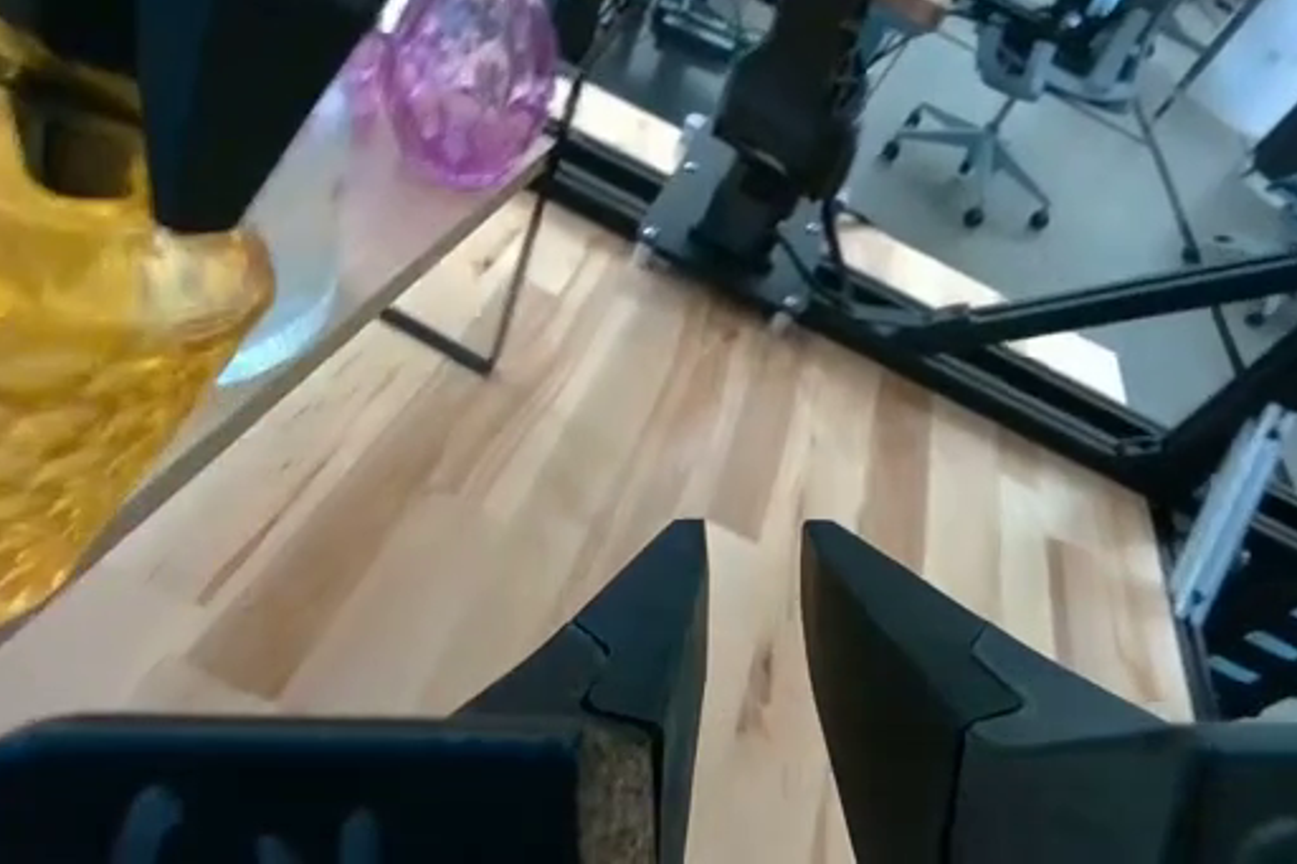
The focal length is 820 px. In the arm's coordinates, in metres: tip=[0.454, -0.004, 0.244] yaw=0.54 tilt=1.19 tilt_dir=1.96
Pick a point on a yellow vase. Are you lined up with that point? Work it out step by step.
Yellow vase: pixel (67, 315)
Spot straight below the gripper: below the image
Offset right in the image ≈ -0.094 m
Offset up in the image ≈ 0.017 m
Image right, in the arm's axes = (cos(yaw), sin(yaw)) = (cos(0.54), sin(0.54)) = (0.858, 0.514)
Image up, in the arm's axes = (-sin(yaw), cos(yaw)) = (-0.514, 0.858)
Move = offset right × image right + offset up × image up = -0.094 × (0.858, 0.514) + 0.017 × (-0.514, 0.858) = (-0.089, -0.034) m
New position = tip + move = (0.454, -0.004) + (-0.089, -0.034) = (0.365, -0.038) m
Length of the move = √((-0.089)² + (-0.034)²) = 0.095 m
Lined up (within 0.02 m)? 0.095 ≥ 0.02, so no
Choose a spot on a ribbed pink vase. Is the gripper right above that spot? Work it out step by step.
Ribbed pink vase: pixel (467, 62)
Spot straight below the gripper: below the image
Offset right in the image ≈ -0.075 m
Offset up in the image ≈ 0.212 m
Image right, in the arm's axes = (cos(yaw), sin(yaw)) = (cos(0.54), sin(0.54)) = (0.858, 0.514)
Image up, in the arm's axes = (-sin(yaw), cos(yaw)) = (-0.514, 0.858)
Move = offset right × image right + offset up × image up = -0.075 × (0.858, 0.514) + 0.212 × (-0.514, 0.858) = (-0.173, 0.143) m
New position = tip + move = (0.454, -0.004) + (-0.173, 0.143) = (0.281, 0.139) m
Length of the move = √((-0.173)² + 0.143²) = 0.224 m
Lined up (within 0.02 m)? 0.224 ≥ 0.02, so no
